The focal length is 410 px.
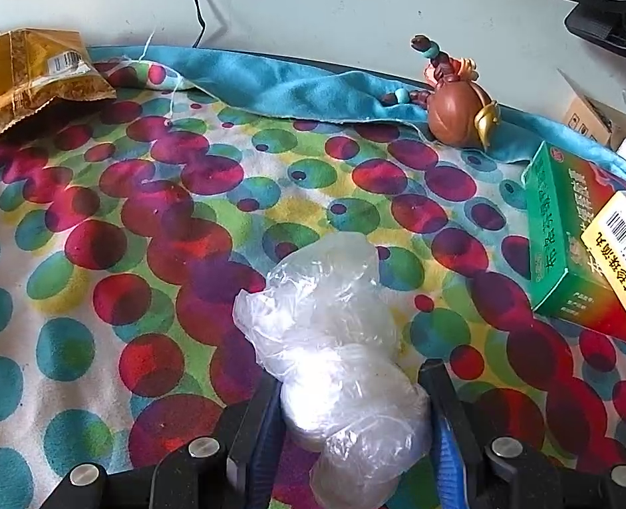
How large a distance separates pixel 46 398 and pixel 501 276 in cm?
19.1

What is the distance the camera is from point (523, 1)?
0.242 metres

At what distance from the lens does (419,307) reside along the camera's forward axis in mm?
156

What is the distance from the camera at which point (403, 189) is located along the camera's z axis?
0.664ft

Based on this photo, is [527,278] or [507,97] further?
[507,97]

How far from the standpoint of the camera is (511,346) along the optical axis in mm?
148

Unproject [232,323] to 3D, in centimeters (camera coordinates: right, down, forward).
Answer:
(-2.9, 2.4, 14.2)

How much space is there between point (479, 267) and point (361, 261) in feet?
0.303

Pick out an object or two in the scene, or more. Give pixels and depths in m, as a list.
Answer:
- brown figurine [457, 114]: 0.215 m
- green box [570, 240]: 0.151 m
- gold snack packet [24, 87]: 0.200 m
- black clamp [617, 7]: 0.167 m

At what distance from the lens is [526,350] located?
0.146 meters

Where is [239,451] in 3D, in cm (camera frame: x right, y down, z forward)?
(-1.6, 4.0, 7.6)

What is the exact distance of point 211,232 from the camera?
16.9 cm

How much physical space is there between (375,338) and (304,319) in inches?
0.73

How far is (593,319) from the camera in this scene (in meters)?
0.149

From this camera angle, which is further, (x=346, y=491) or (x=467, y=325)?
(x=467, y=325)

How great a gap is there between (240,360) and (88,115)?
191 millimetres

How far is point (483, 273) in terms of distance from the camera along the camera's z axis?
172mm

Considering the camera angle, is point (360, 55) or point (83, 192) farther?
point (360, 55)
